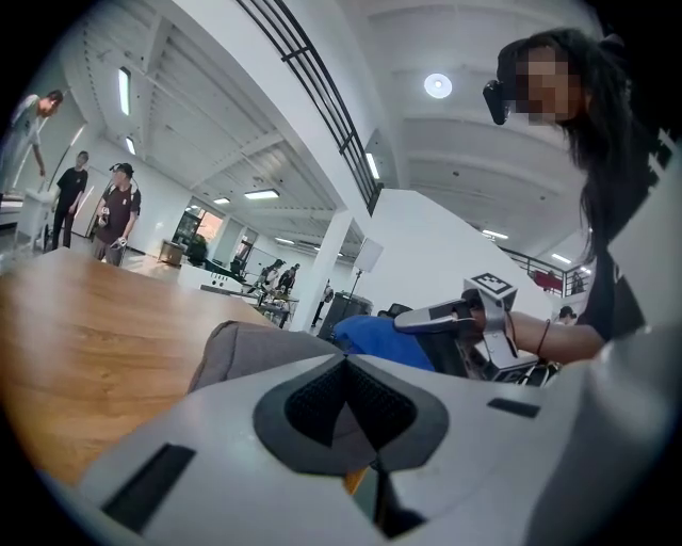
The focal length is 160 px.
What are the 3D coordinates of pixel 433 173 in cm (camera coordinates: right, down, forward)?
(306.6, -352.7, 460.8)

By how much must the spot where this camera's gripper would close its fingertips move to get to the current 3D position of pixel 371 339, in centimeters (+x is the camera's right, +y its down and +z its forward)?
(2.9, 3.6, 10.2)

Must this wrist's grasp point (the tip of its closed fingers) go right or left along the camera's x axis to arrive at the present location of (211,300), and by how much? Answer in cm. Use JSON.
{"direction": "left", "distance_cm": 67.3}

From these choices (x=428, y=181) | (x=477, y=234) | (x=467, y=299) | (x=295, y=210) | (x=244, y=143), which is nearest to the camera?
(x=467, y=299)

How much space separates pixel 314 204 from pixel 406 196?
2.095m

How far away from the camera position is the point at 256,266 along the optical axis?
519.8cm

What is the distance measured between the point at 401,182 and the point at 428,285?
4158 millimetres

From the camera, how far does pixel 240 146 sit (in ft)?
6.504

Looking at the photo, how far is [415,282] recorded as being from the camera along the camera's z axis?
108.64 inches

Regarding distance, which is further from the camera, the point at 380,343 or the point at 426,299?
the point at 426,299

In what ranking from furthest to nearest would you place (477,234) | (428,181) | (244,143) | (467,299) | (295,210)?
(428,181) > (295,210) > (477,234) > (244,143) > (467,299)

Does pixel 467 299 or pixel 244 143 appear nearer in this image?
pixel 467 299

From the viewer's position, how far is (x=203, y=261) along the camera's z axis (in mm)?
4770

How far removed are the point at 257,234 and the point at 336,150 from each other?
16.185 feet

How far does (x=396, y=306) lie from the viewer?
1903mm

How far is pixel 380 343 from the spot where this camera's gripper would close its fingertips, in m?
0.113

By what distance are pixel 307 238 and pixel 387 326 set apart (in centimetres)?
564.0

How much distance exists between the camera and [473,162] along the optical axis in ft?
11.236

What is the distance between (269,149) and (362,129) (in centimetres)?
206.3

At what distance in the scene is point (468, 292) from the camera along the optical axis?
200 mm

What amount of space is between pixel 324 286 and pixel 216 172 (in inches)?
132.67

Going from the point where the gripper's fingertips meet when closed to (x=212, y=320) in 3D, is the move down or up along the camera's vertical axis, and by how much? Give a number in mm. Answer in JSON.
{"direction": "down", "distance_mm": 116}

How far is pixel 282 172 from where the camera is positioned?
2527 millimetres

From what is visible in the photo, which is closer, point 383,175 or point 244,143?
point 244,143

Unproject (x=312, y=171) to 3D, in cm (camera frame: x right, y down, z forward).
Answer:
(-43.1, -141.8, 194.9)

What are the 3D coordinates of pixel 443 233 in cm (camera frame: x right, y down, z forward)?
(194.7, -82.6, 281.2)

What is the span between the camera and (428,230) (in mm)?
2928
